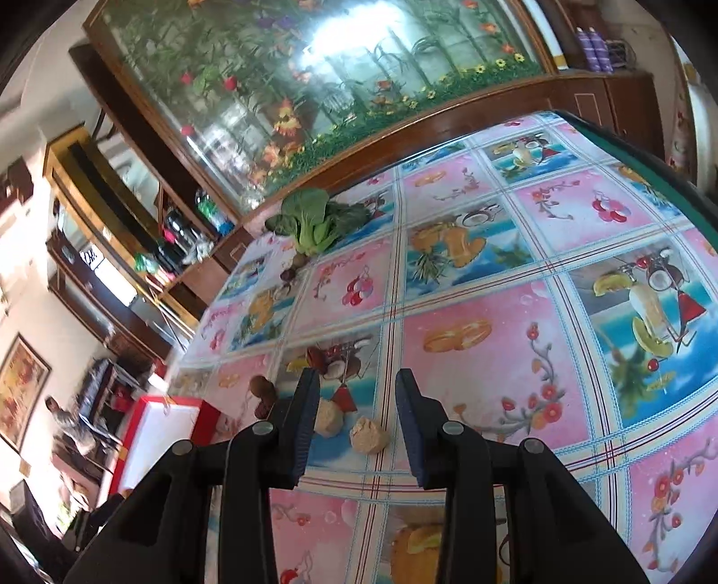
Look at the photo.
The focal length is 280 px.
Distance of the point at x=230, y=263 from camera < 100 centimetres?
no
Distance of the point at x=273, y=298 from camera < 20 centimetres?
no
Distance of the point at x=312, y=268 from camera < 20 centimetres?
no
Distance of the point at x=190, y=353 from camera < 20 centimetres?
no
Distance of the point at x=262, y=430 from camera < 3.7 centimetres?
no
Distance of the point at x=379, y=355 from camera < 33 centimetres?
yes
